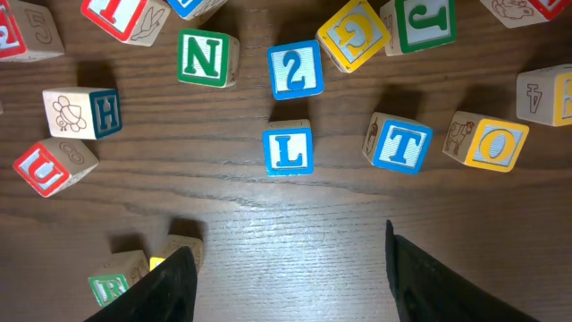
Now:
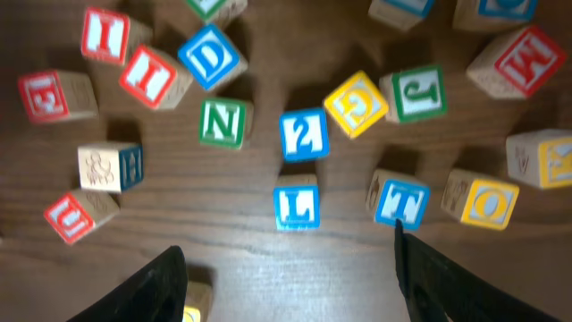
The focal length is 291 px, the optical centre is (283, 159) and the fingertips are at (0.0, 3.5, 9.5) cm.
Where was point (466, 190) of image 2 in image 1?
[471, 130]
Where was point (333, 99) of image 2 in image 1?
[328, 28]
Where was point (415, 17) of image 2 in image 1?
out of view
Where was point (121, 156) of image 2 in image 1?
[93, 99]
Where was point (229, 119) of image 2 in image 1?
[211, 53]
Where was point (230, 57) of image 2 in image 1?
out of view
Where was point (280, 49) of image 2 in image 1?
out of view
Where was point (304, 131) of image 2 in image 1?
[295, 66]
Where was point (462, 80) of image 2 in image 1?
[472, 10]
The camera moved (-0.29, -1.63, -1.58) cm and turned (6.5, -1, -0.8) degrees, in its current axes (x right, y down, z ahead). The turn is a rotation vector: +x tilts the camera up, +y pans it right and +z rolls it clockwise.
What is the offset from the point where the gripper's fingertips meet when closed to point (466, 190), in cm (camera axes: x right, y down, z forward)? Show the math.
Same point in image 1: (471, 130)
Lens distortion: small
Without the rotation = (471, 130) rotated by (-6.5, 1, 0.8) degrees = (478, 166)
Disparity in y = 166 − 190 = -24 px
Pixels from centre = 166 − 159 = 7 px
Depth = (focal length × move down − pixels from centre × move ahead) ÷ disparity = (291 × (-1.63) − 7 × (-1.58)) ÷ (-24) = (-474.33 − (-11.06)) ÷ (-24) = -463.27 ÷ (-24) = 19.3 cm
Right of the camera ≈ 12.3 cm
Down from the camera ≈ 2.1 cm
Offset = (right, down, depth) − fingertips = (12.3, 2.1, 19.3) − (0.0, 3.5, 9.5) = (12.3, -1.4, 9.8) cm
Would closing now pinch that exact spot? no
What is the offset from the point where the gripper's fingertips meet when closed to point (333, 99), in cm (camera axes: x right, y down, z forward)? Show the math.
Same point in image 1: (328, 28)
Lens distortion: small
Without the rotation = (328, 28) rotated by (-6.5, 1, 0.8) degrees = (333, 66)
Disparity in y = 66 − 99 = -33 px
Pixels from centre = 66 − 159 = -93 px
Depth = (focal length × move down − pixels from centre × move ahead) ÷ disparity = (291 × (-1.63) − (-93) × (-1.58)) ÷ (-33) = (-474.33 − 146.94) ÷ (-33) = -621.27 ÷ (-33) = 18.8 cm
Right of the camera = (x − centre x) × depth ÷ focal length = (333 − 283) × 18.8 ÷ 291 = 3.2 cm
Down from the camera = (y − centre y) × depth ÷ focal length = (99 − 159) × 18.8 ÷ 291 = -3.9 cm
Offset = (right, down, depth) − fingertips = (3.2, -3.9, 18.8) − (0.0, 3.5, 9.5) = (3.2, -7.4, 9.3) cm
Would closing now pinch that exact spot? no
